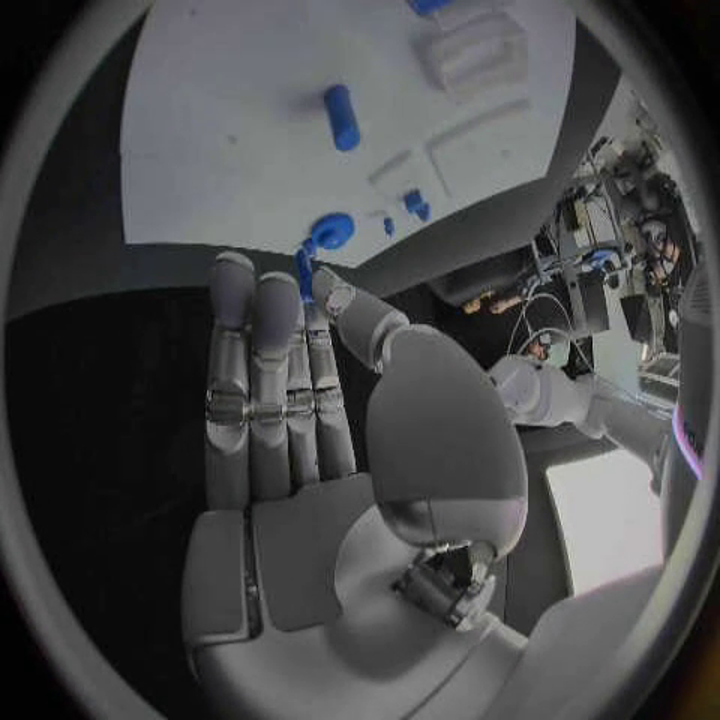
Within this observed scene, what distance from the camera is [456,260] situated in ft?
1.74

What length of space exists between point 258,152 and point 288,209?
0.249 feet

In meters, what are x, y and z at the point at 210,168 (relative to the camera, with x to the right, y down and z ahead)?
(-0.114, -0.121, 0.108)

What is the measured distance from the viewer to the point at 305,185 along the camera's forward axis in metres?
0.17

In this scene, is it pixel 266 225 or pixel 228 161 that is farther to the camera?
pixel 266 225

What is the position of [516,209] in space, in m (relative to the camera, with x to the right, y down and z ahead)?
(0.309, -0.229, 0.268)

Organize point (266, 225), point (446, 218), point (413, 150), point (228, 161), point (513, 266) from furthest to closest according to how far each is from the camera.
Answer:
1. point (513, 266)
2. point (446, 218)
3. point (266, 225)
4. point (413, 150)
5. point (228, 161)

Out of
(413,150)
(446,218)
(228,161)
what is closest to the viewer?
(228,161)

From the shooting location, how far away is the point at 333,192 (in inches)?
7.43

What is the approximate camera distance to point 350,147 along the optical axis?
92 millimetres

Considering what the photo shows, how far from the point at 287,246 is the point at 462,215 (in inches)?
11.63

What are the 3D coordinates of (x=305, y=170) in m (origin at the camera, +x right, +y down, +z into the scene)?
(-0.044, -0.138, 0.150)

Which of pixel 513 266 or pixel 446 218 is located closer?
pixel 446 218

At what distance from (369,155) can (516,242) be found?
1.806 feet

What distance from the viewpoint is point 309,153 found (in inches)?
5.29

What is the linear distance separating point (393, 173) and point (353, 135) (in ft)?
0.37

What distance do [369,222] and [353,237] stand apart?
37mm

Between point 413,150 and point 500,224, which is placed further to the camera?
point 500,224

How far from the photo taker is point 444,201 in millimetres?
236

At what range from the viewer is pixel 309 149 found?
0.425 feet

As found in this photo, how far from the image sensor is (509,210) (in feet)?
0.90

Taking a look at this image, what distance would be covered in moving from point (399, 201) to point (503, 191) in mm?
180

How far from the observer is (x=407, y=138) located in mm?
136
